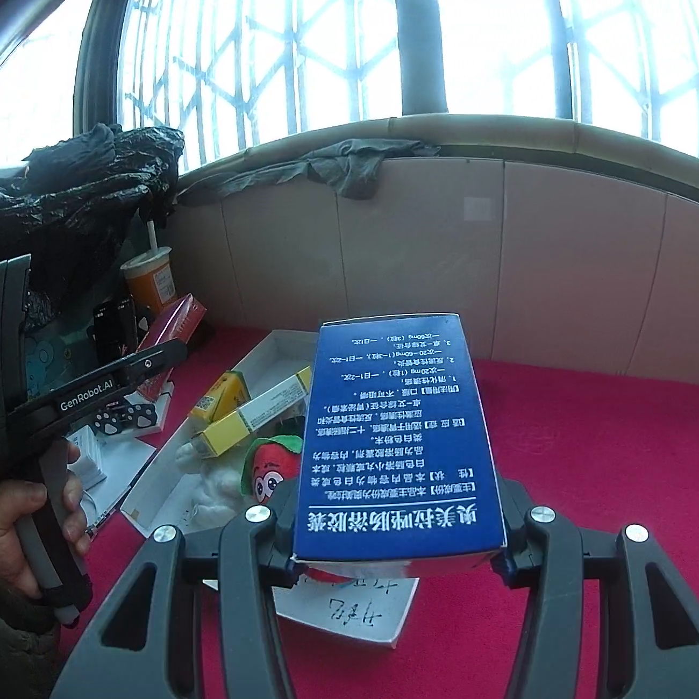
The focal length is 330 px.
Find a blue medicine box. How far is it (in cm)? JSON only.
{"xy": [399, 496], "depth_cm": 7.3}
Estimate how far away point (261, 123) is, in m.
0.519
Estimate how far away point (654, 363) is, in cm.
35.7
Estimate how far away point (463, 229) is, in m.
0.349
